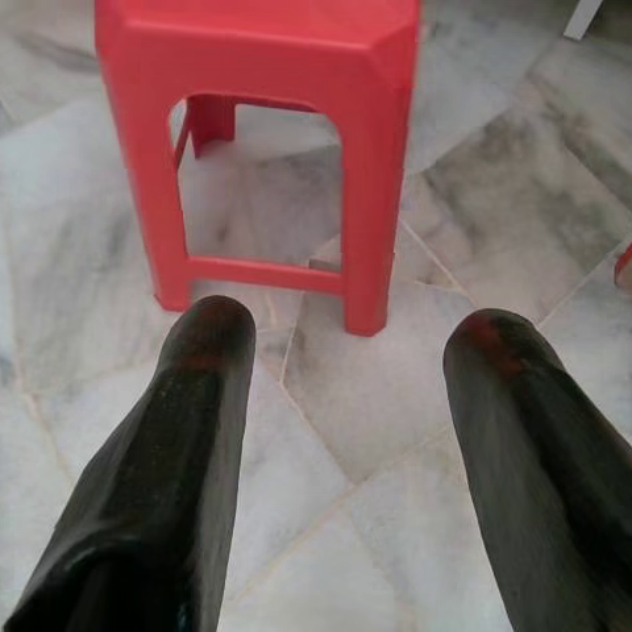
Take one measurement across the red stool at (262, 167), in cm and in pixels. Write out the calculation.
Physical size ≈ 27.6 cm
Opposite edges: (128, 167), (402, 167)
Apparent size = 402 - 128 = 274 px
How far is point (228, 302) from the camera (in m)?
0.102
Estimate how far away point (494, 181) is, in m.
0.914
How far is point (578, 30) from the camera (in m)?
1.049
